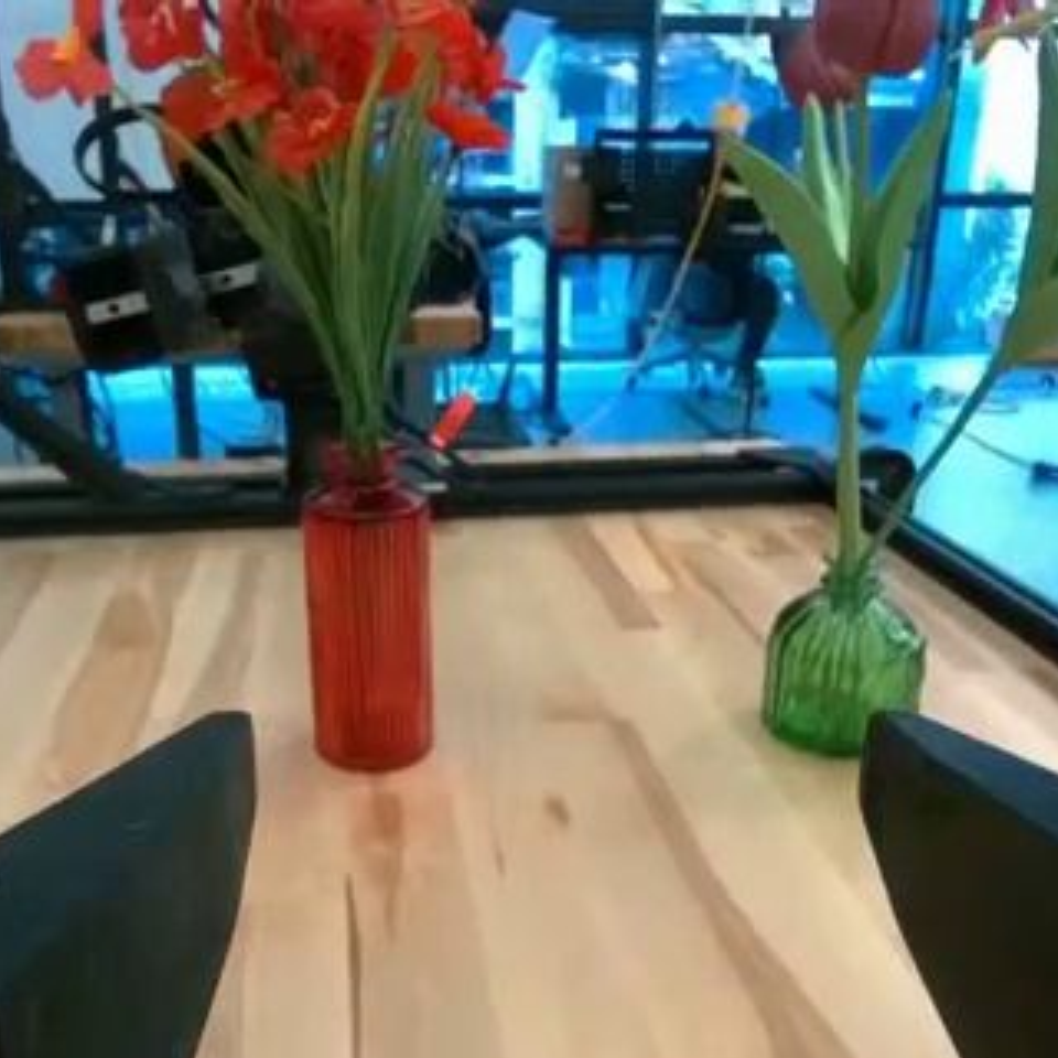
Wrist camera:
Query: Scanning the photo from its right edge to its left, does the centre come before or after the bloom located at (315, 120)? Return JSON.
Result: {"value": "before"}
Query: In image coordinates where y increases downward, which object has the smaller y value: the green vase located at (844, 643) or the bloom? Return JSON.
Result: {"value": "the bloom"}
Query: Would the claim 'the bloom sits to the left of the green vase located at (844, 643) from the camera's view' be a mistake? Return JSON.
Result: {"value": "no"}
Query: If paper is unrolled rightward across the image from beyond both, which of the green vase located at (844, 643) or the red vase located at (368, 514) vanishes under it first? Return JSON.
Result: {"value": "the red vase"}
